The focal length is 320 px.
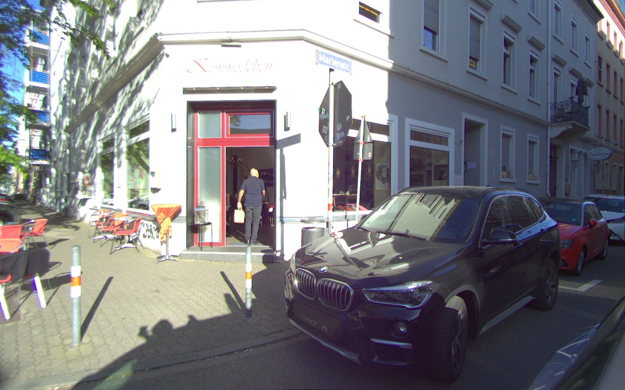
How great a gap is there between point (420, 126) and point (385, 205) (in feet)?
18.2

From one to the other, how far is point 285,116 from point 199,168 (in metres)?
2.25

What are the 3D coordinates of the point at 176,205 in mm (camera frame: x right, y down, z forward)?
(-2588, 276, 6372)

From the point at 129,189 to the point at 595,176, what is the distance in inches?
989

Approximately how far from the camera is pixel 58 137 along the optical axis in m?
20.8

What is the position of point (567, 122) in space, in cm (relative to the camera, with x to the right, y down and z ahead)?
(1193, -305, 1488)

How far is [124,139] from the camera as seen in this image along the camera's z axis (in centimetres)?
946

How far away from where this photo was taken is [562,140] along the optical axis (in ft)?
53.5

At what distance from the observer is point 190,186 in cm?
716

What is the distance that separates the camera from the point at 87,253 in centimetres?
716

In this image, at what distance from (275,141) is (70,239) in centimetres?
674

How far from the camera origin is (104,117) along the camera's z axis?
442 inches

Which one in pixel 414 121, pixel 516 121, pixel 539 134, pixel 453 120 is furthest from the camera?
pixel 539 134

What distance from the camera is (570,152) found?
17095 mm

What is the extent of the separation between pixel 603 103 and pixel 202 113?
86.2ft

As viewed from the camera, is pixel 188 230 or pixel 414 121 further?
pixel 414 121

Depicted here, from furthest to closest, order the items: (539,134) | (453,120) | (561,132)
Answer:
(561,132)
(539,134)
(453,120)

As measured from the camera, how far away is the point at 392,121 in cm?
848

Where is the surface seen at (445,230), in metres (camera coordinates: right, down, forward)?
(2.24, 0.62, 5.27)

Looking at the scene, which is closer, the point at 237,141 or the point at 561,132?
the point at 237,141

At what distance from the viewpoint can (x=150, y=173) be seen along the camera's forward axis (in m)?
7.33

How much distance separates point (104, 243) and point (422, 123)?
9.12m

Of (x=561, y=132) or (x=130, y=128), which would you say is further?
(x=561, y=132)
